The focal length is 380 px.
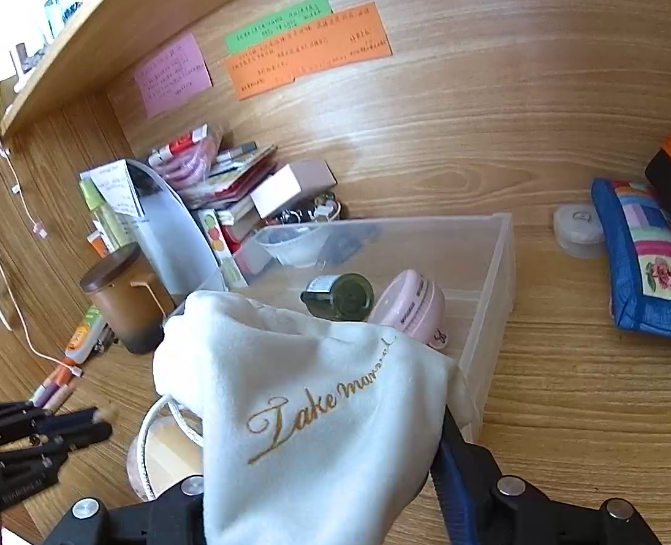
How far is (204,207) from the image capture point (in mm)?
439

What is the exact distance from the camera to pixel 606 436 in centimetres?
17.1

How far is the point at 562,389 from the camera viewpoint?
213 mm

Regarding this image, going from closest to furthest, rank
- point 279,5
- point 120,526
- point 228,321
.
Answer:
1. point 120,526
2. point 228,321
3. point 279,5

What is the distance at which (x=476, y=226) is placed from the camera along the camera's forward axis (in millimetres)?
286

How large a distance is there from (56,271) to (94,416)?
0.338 meters

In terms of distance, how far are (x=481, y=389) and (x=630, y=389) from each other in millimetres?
113

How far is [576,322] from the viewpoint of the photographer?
256 millimetres

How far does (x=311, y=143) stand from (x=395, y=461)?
426 millimetres

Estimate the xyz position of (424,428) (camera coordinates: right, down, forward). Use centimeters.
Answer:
(2.3, 4.0, 9.1)

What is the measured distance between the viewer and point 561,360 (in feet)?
0.762

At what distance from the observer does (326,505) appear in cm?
7.0

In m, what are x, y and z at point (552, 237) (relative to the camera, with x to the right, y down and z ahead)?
(0.230, -0.044, 0.356)

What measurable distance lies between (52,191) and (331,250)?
446 millimetres

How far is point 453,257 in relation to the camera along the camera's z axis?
313 mm

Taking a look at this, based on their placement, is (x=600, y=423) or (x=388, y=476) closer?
(x=388, y=476)

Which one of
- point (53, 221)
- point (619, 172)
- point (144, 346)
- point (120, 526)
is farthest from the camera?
point (53, 221)

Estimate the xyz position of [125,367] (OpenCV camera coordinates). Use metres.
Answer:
(-0.264, 0.110, 0.412)

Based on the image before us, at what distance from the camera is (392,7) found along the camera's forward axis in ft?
1.024

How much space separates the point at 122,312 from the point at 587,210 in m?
0.516

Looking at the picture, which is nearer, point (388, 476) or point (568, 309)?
point (388, 476)

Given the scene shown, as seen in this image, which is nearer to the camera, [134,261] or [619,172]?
[619,172]

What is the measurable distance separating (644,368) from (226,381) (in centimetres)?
27.1
